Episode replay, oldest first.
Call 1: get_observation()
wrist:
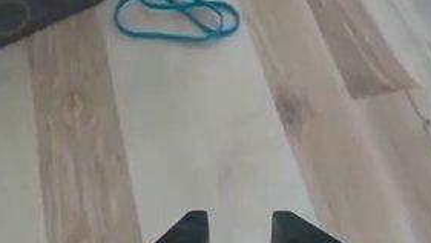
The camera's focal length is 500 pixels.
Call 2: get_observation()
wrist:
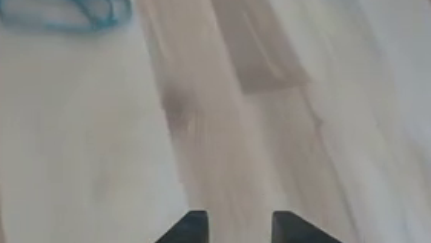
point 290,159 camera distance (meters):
0.257
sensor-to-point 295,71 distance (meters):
0.283
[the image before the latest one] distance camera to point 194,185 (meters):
0.259
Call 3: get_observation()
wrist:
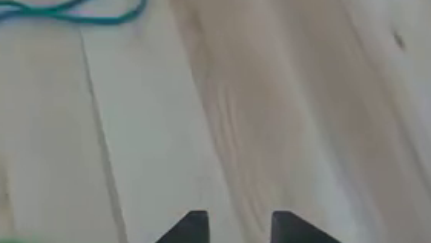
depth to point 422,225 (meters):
0.195
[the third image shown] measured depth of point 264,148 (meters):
0.209
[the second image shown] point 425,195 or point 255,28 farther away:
point 255,28
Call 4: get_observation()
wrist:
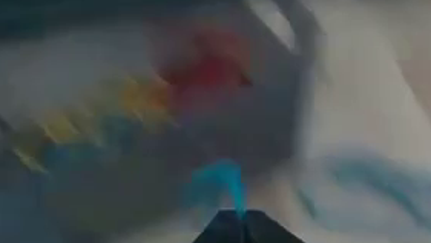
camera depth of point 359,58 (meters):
0.333
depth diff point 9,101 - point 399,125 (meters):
0.057
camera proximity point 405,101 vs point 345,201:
point 345,201
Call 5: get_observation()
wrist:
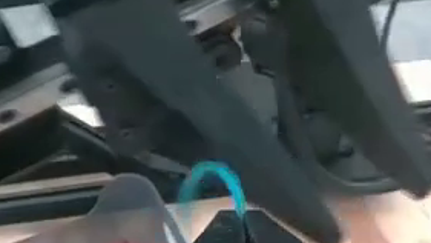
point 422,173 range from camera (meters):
0.120
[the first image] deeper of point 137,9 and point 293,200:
point 137,9
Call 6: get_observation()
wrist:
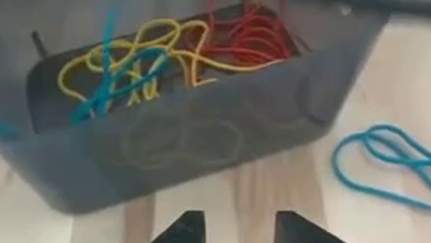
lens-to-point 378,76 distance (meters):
0.319
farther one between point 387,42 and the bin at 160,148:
point 387,42
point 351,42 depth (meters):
0.232
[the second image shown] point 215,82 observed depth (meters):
0.275
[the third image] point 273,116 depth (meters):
0.215
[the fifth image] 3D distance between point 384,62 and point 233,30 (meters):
0.057
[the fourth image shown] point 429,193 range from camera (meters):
0.255
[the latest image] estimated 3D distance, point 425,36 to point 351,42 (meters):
0.134
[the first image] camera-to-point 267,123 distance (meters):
0.280
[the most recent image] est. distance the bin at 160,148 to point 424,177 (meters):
0.145
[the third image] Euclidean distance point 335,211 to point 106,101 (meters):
0.107
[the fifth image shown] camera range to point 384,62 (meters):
0.131
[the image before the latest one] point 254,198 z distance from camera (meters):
0.125
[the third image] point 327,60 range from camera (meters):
0.226
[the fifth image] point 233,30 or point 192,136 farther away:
point 233,30
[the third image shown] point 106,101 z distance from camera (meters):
0.219
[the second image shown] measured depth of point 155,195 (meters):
0.242
